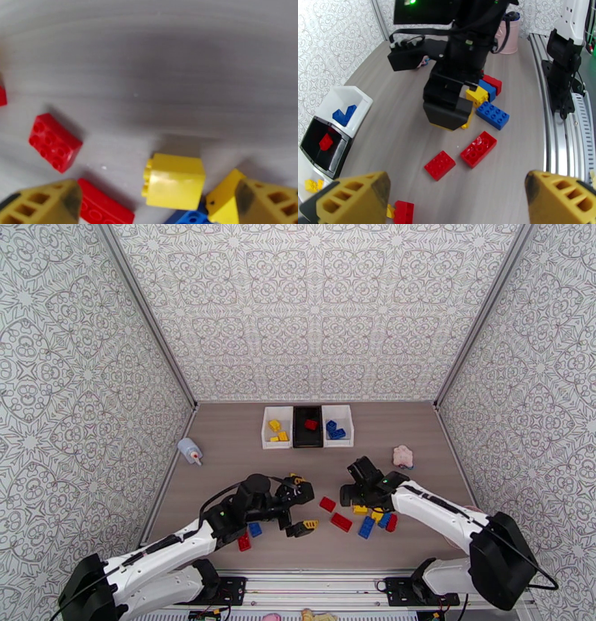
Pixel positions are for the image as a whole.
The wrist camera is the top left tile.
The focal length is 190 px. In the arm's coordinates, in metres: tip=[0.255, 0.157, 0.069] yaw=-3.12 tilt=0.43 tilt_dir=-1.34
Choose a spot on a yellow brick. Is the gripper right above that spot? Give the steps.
Yellow brick: pixel (175, 182)
Going straight down, the gripper lands at: (167, 171)
Error right in the picture ≈ 0.006 m
Error up in the picture ≈ -0.008 m
Picture right, in the arm's axes = (cos(yaw), sin(yaw)) = (cos(-3.12), sin(-3.12)) = (-1.000, -0.022)
Picture up, in the arm's axes = (-sin(yaw), cos(yaw)) = (0.022, -1.000)
Move = error right · picture right + error up · picture up = 0.006 · (-1.000, -0.022) + (-0.008) · (0.022, -1.000) = (-0.006, 0.008) m
Goal = tip + move = (0.255, 0.157) + (-0.006, 0.008) = (0.249, 0.165) m
Distance to move = √((-0.006)² + 0.008²) = 0.010 m
Lined up (within 0.02 m)? 0.010 < 0.02, so yes
